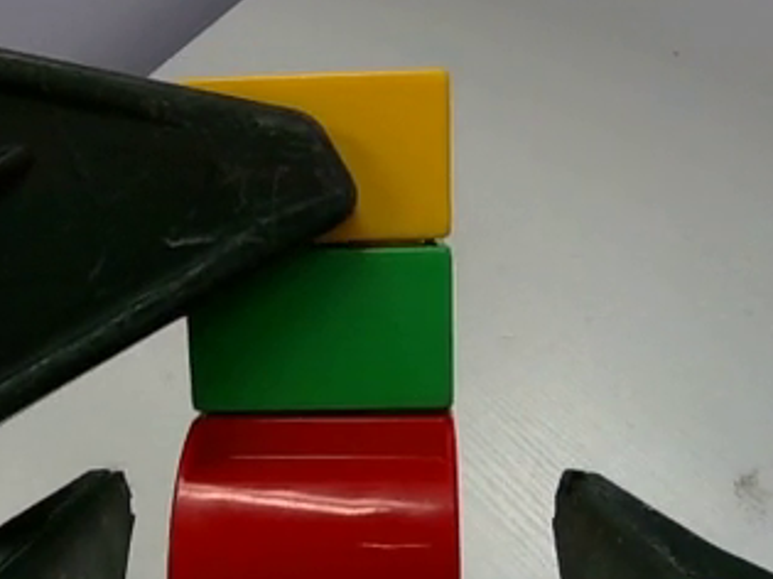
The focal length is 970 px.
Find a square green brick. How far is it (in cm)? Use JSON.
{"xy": [342, 325], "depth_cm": 11.3}
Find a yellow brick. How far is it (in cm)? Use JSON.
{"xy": [386, 116], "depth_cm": 10.8}
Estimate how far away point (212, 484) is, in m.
0.11
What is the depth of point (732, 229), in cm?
47.4
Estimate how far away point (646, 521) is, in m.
0.12
